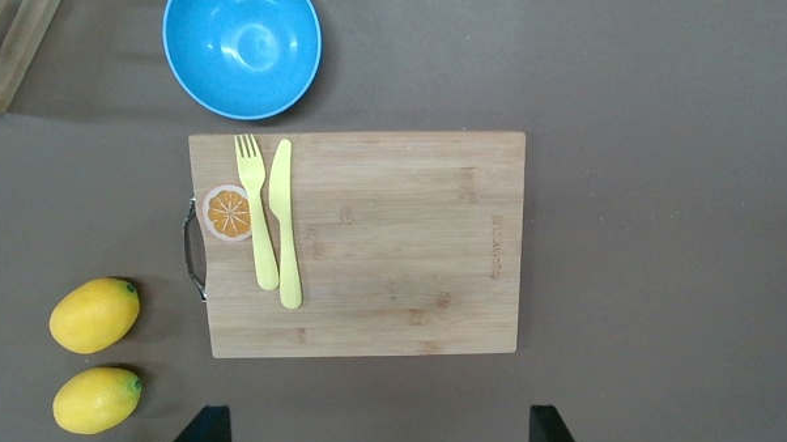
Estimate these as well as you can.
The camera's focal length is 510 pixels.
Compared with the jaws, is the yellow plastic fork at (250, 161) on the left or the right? Left for the yellow plastic fork at (250, 161).
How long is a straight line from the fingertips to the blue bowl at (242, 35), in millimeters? The fingertips are 411 mm from the blue bowl at (242, 35).
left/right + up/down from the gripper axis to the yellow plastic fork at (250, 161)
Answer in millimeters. The in-plane displacement from the gripper axis to the yellow plastic fork at (250, 161) amounts to 148 mm left and 95 mm up.
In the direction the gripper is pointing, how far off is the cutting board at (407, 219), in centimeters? Looks like 35.2 cm.
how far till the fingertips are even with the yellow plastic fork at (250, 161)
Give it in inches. 13.1 in along the approach axis.
